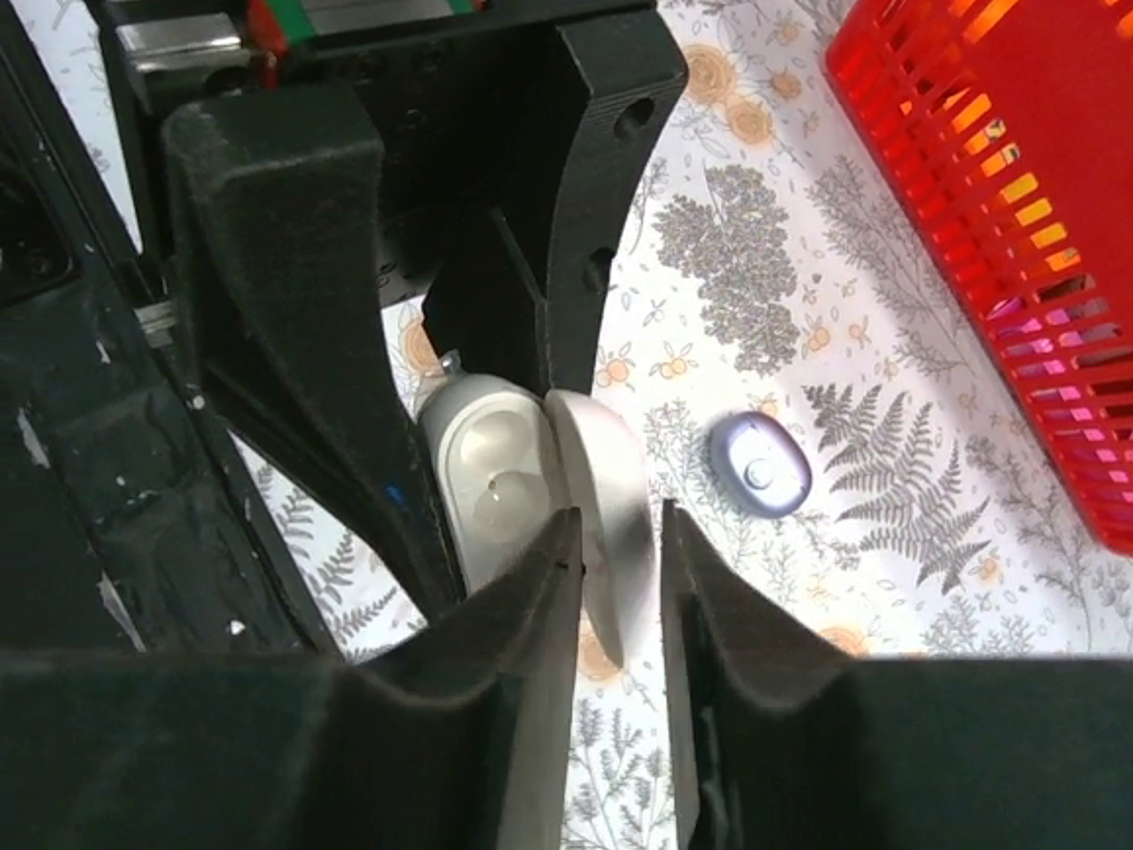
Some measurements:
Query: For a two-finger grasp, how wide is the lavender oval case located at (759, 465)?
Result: 6.6 cm.
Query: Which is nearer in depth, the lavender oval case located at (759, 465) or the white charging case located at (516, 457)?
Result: The white charging case.
